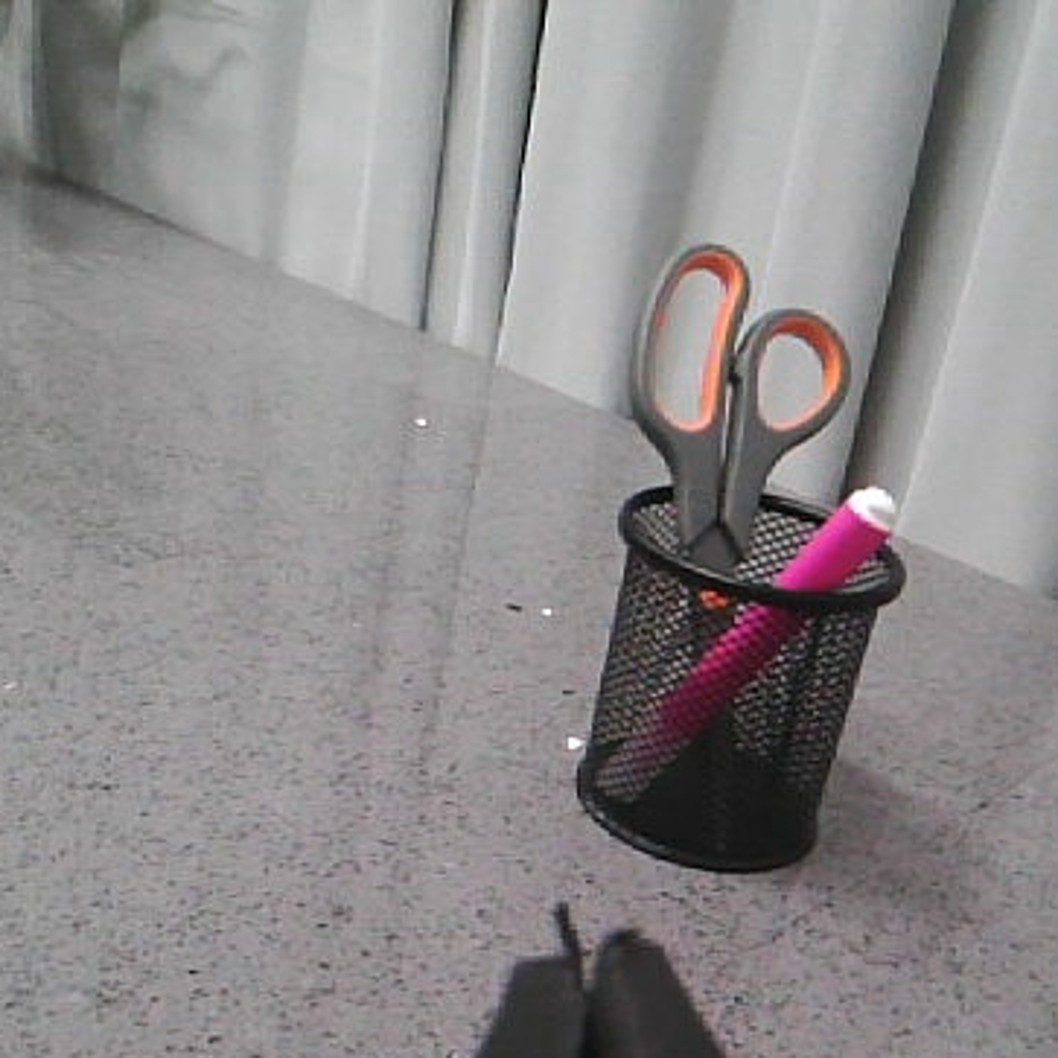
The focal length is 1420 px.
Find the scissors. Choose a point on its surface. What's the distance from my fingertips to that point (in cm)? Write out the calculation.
Where the fingertips would meet: at (604, 1056), depth ≈ 11.7 cm
Scissors: at (718, 453), depth ≈ 45.7 cm
Forward = object depth − fingertip depth = 45.7 − 11.7 = 34.0 cm
Right of the fingertips ≈ 3.8 cm
Down from the fingertips ≈ -10.1 cm
Total distance = √(forward² + right² + down²) = √(34.0² + 3.8² + (-10.1)²) = 35.7 cm
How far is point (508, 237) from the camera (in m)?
0.918
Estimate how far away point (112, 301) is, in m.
0.894
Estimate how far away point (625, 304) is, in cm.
86.5
